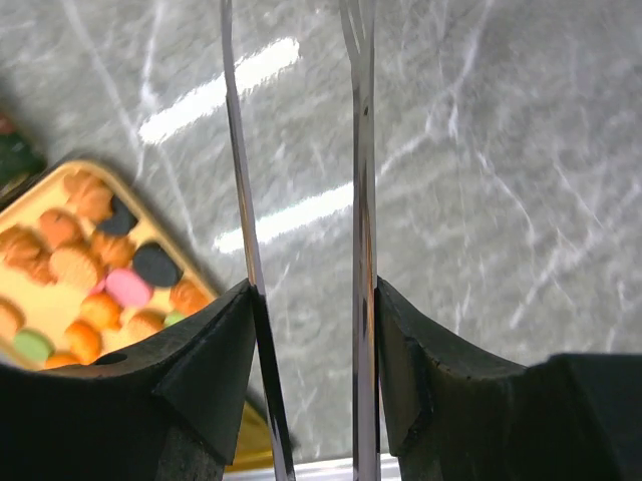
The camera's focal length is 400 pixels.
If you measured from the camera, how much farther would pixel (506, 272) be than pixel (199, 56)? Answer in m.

0.044

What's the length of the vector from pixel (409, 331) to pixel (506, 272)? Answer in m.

0.248

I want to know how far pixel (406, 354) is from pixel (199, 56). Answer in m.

0.257

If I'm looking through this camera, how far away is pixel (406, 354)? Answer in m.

0.080

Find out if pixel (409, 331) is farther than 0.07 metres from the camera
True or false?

True

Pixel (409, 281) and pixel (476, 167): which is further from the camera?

pixel (409, 281)

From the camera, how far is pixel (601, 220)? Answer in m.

0.275

